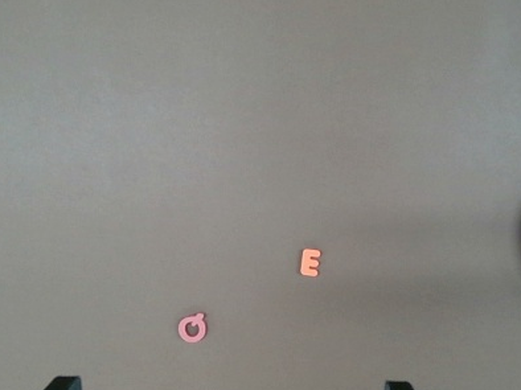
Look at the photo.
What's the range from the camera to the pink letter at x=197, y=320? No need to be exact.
It's 24 in away.
